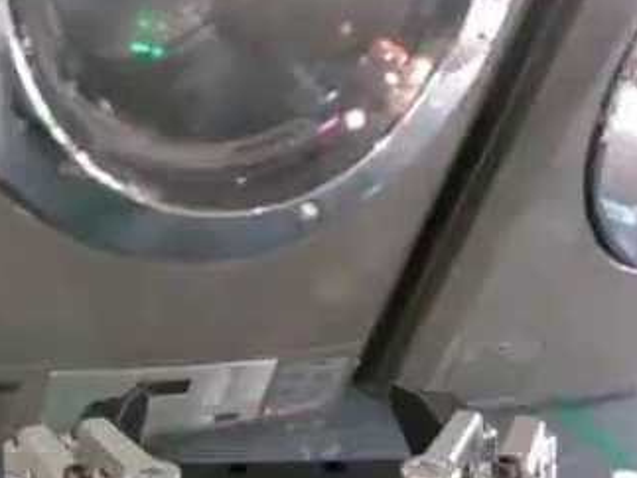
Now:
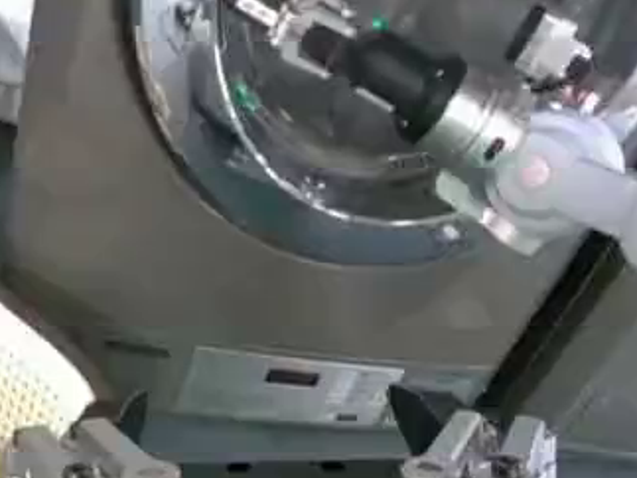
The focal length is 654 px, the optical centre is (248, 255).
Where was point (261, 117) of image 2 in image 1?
[81, 113]
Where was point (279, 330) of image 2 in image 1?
[140, 341]
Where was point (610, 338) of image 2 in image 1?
[468, 296]
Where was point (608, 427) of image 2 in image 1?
[476, 379]
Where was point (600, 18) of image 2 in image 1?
out of view
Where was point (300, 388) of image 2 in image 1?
[172, 396]
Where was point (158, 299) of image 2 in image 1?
out of view
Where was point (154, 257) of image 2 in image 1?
out of view
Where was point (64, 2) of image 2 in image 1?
out of view
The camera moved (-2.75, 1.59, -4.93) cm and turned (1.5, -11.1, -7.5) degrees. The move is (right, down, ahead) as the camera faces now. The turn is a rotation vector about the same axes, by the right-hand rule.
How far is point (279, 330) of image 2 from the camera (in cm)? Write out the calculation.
In image 1: (140, 341)
Lens distortion: small
Without the rotation = (140, 341) rotated by (-1.5, 11.1, 7.5) degrees = (256, 351)
Parallax in x = 256 - 279 = -23 px
Pixels from centre = 256 - 248 = 8 px
Depth = (focal length * move right - pixels from centre * move ahead) / parallax = (654 * (-2.75) - 8 * (-4.93)) / (-23) = (-1798.5 - (-39.44)) / (-23) = -1759.06 / (-23) = 76.5 cm
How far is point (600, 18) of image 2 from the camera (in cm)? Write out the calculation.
In image 1: out of view, so can't triangulate
Estimated depth ~ 67.2 cm
